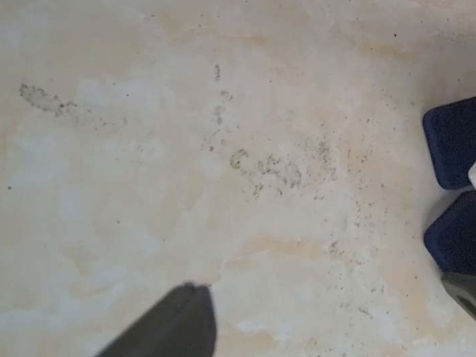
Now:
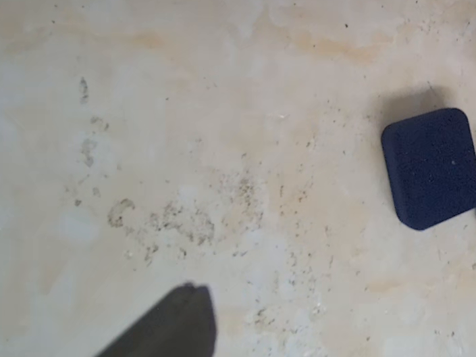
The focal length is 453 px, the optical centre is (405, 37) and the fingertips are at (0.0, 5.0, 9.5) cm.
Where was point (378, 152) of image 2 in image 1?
[420, 131]
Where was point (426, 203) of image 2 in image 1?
[460, 169]
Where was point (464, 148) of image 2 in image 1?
out of view
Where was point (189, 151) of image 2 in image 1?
[284, 119]
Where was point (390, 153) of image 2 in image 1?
[430, 131]
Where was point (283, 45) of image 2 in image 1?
[349, 48]
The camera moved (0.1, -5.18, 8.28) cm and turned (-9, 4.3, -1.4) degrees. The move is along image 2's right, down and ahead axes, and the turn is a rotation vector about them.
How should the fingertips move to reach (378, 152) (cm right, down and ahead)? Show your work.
Match in image 1: (420, 131)
Lens distortion: small
Corrected for the turn = (420, 131) rotated by (9, -4.3, 1.4) degrees = (385, 58)
Shift in y = 58 − 152 = -94 px
Pixels from centre = 58 − 37 = 21 px
Depth = (focal length × move down − pixels from centre × move ahead) ÷ shift = (453 × (-5.18) − 21 × 8.28) ÷ (-94) = (-2346.54 − 173.88) ÷ (-94) = -2520.42 ÷ (-94) = 26.8 cm
Right of the camera ≈ -1.6 cm
Down from the camera ≈ 6.4 cm
Offset = (right, down, depth) − fingertips = (-1.6, 6.4, 26.8) − (0.0, 5.0, 9.5) = (-1.6, 1.4, 17.3) cm
Between the fingers? no
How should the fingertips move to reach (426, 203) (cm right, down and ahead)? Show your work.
Match in image 1: (460, 169)
Lens distortion: small
Corrected for the turn = (460, 169) rotated by (9, -4.3, 1.4) degrees = (422, 95)
Shift in y = 95 − 203 = -108 px
Pixels from centre = 95 − 37 = 58 px
Depth = (focal length × move down − pixels from centre × move ahead) ÷ shift = (453 × (-5.18) − 58 × 8.28) ÷ (-108) = (-2346.54 − 480.24) ÷ (-108) = -2826.78 ÷ (-108) = 26.2 cm
Right of the camera ≈ 1.2 cm
Down from the camera ≈ 9.0 cm
Offset = (right, down, depth) − fingertips = (1.2, 9.0, 26.2) − (0.0, 5.0, 9.5) = (1.2, 4.0, 16.7) cm
Between the fingers? no
